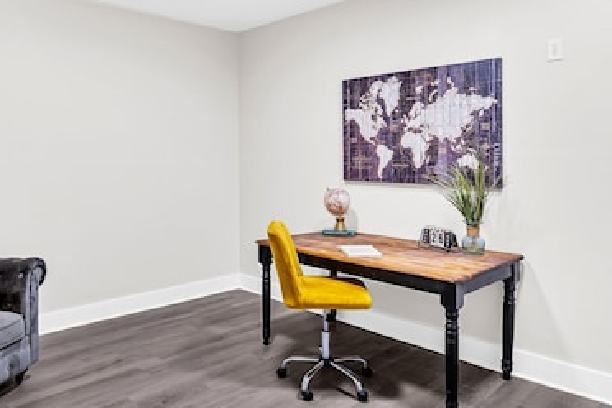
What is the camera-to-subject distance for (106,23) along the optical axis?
11.9 feet

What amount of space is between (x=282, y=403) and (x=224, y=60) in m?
3.12

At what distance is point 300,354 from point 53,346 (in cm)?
166

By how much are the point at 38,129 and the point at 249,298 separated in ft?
7.51

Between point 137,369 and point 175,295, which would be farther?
point 175,295

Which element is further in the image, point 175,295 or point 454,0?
point 175,295

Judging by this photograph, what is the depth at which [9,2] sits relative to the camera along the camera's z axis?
10.1ft

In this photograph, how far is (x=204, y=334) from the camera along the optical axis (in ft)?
11.7

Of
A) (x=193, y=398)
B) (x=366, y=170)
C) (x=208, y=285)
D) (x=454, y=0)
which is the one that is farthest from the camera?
(x=208, y=285)

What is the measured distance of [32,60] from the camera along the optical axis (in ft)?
10.6

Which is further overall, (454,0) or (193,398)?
(454,0)

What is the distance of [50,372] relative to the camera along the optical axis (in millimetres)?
2877

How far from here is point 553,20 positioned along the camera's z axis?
2793 mm

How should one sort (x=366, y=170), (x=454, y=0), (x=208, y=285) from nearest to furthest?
(x=454, y=0)
(x=366, y=170)
(x=208, y=285)

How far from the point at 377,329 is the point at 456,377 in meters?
1.25

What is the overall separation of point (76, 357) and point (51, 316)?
1.91 feet

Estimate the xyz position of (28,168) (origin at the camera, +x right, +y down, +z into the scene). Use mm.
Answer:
(-1973, -250, 3298)

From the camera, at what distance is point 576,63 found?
275 cm

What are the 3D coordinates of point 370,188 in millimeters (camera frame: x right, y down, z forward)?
(465, -128, 3709)

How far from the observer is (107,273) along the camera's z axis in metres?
3.82

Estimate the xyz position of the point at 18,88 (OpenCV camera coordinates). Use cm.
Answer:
(-201, -81, 319)

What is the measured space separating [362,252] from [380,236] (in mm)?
663

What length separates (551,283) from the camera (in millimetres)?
2943
